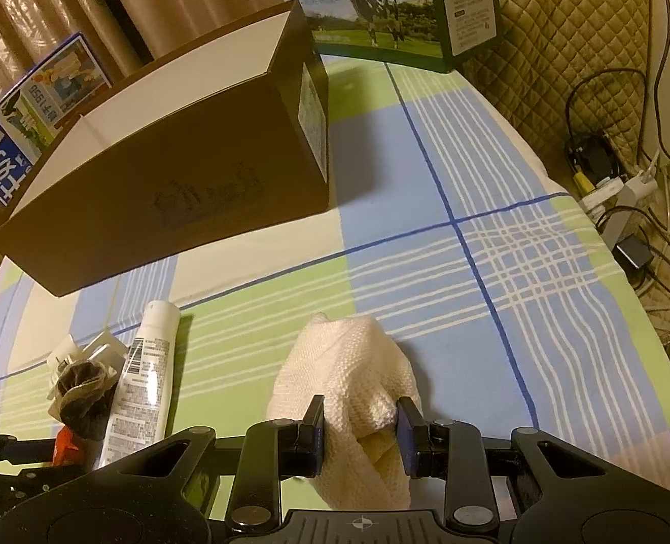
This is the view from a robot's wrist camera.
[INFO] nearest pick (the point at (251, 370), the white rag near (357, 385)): the white rag near (357, 385)
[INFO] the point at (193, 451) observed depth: 76 mm
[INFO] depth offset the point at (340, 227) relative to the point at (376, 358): 139 mm
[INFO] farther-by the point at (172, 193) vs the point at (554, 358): 91 mm
